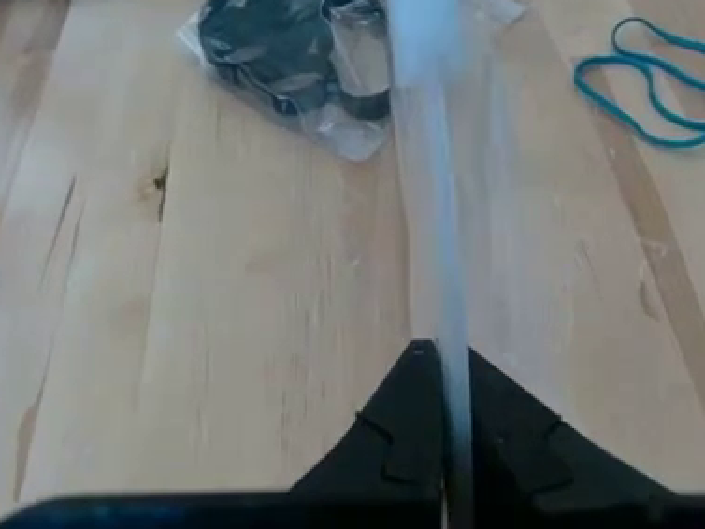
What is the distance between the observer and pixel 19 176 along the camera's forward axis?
13.43 inches

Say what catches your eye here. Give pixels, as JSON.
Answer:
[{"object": "clear bag", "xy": [440, 316]}]

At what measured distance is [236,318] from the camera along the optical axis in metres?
0.269

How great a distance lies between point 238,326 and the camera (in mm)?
266

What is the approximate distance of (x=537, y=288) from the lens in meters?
0.251

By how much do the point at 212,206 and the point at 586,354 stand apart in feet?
0.618

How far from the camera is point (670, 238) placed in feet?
0.827

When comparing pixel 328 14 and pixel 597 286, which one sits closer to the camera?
pixel 597 286

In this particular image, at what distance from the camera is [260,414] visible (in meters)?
0.243

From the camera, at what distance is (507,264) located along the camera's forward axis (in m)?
0.259

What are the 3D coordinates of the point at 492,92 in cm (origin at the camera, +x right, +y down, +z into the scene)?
(7.4, -9.1, 31.6)

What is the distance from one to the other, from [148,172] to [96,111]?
6.7cm

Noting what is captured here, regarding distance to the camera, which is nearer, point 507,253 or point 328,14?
point 507,253

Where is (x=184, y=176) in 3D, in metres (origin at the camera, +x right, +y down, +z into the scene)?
(-0.087, -0.045, 0.321)

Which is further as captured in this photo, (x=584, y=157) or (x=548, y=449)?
(x=584, y=157)

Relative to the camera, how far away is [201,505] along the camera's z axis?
36 mm

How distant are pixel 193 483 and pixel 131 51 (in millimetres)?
275

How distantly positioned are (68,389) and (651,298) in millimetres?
247
